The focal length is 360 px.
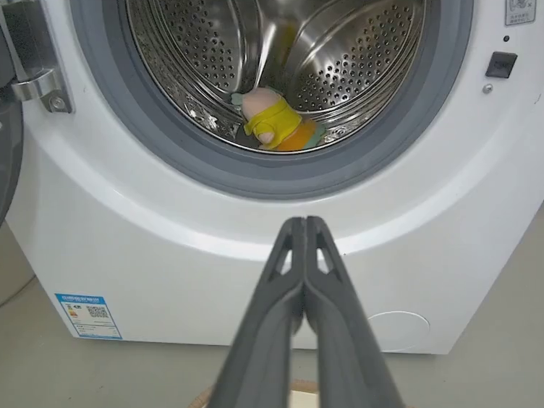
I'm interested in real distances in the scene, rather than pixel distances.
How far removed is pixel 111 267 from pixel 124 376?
20.9cm

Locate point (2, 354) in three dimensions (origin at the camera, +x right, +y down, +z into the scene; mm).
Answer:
(-433, 242, 601)

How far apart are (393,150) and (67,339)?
0.605 metres

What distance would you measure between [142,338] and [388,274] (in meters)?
0.394

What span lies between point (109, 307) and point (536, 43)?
1.961 ft

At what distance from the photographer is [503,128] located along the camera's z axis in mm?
327

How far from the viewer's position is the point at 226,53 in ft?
2.260

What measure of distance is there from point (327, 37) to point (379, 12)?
102mm

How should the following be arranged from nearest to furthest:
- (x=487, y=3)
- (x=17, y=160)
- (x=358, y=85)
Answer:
(x=487, y=3) < (x=17, y=160) < (x=358, y=85)

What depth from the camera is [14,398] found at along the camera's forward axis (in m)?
0.543

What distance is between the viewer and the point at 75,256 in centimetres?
46.7

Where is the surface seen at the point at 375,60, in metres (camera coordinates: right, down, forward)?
(0.198, -0.277, 0.665)

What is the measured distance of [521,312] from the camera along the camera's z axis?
25.64 inches

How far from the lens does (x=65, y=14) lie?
0.315 m

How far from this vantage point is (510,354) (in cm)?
58.1

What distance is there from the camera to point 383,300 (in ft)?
1.564

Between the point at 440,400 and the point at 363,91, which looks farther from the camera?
the point at 363,91

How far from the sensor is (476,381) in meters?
0.546

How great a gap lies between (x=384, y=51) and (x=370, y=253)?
42.8 centimetres

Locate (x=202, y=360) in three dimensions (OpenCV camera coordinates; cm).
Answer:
(-11.1, 25.4, 58.5)

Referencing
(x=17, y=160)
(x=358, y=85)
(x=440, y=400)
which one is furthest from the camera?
(x=358, y=85)

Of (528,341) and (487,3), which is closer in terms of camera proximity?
(487,3)

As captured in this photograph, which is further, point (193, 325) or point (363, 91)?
point (363, 91)
